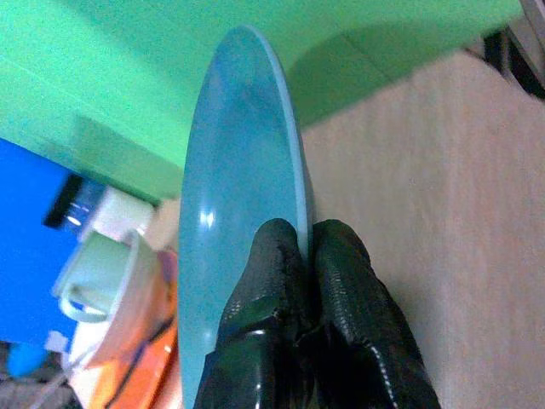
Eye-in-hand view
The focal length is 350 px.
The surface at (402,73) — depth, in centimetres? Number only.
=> 25
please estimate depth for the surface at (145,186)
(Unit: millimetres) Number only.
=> 550
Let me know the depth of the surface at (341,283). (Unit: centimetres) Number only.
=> 7
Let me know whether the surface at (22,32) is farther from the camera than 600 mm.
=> No
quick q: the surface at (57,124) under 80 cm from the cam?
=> Yes
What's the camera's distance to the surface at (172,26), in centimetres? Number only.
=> 24
